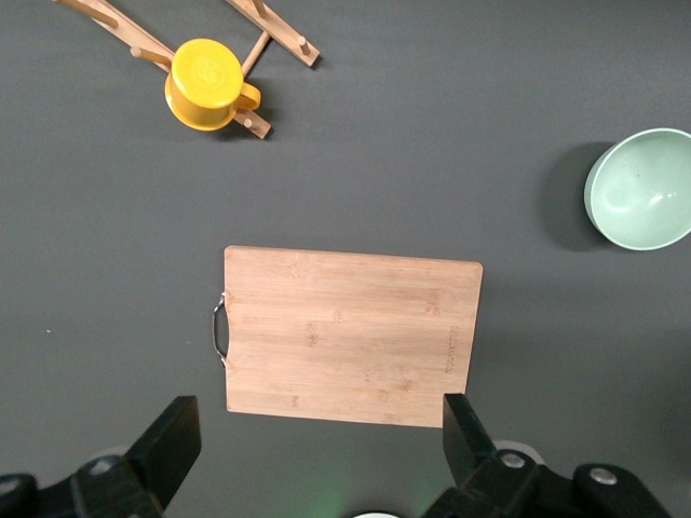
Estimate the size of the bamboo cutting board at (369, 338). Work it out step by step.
Real size ≈ 32.5 cm
Opposite edges: (230, 329), (471, 346)
Size in pixels = √((471 − 230)² + (346 − 329)²) = 242 px
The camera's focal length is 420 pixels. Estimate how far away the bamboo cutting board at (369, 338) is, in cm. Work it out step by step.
Depth = focal length × real size ÷ size in pixels = 420 × 32.5 ÷ 242 = 56.4 cm
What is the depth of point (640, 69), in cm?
48.5
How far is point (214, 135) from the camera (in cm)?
51.7
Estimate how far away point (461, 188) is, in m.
0.52
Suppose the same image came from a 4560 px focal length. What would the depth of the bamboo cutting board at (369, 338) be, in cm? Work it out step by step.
Depth = focal length × real size ÷ size in pixels = 4560 × 32.5 ÷ 242 = 612.4 cm
